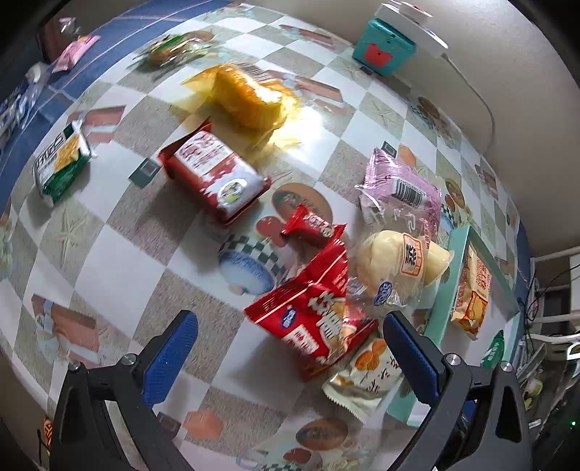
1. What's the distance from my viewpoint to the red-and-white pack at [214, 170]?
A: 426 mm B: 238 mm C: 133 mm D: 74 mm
C: 133 mm
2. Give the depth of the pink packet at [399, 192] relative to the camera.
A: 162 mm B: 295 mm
A: 162 mm
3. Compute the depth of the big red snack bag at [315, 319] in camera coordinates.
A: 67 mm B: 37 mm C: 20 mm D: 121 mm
D: 121 mm
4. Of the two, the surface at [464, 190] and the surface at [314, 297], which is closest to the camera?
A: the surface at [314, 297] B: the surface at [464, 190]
A: the surface at [314, 297]
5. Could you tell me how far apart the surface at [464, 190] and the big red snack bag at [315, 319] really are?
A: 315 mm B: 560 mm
A: 315 mm
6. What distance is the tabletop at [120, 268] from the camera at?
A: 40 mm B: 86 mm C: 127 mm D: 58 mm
C: 127 mm
